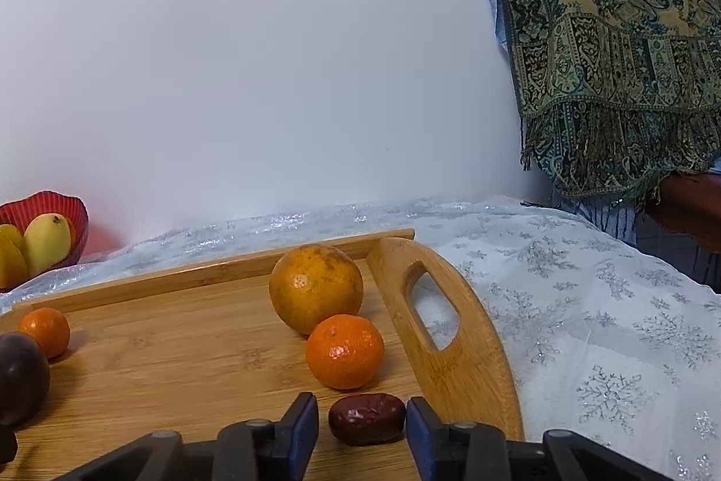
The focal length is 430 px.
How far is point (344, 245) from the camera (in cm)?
33.5
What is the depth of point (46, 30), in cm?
46.0
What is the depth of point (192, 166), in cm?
61.0
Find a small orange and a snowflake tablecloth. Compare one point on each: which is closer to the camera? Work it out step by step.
Small orange: pixel (345, 350), depth: about 18.9 cm
Snowflake tablecloth: pixel (629, 347), depth: about 21.6 cm
Comparison: 18.9 < 21.6
Answer: small orange
